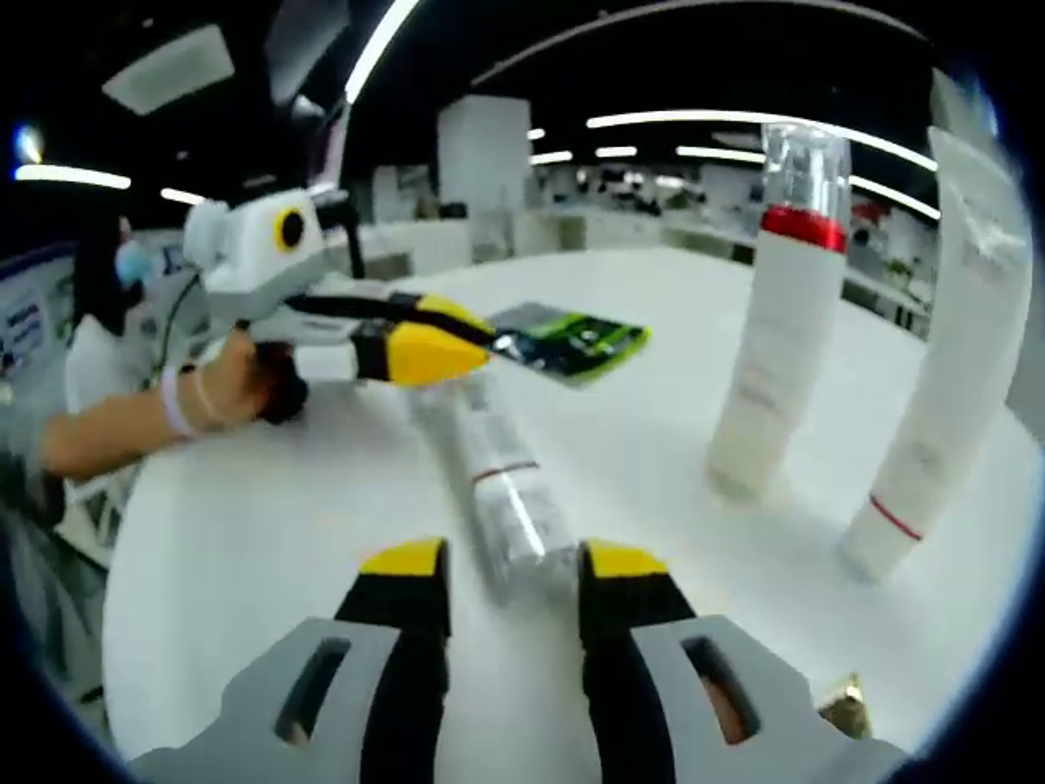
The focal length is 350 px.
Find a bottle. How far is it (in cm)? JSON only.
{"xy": [528, 546], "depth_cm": 10.2}
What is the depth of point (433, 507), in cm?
14.8
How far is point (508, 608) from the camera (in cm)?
10.6
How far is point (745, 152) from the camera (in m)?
3.085
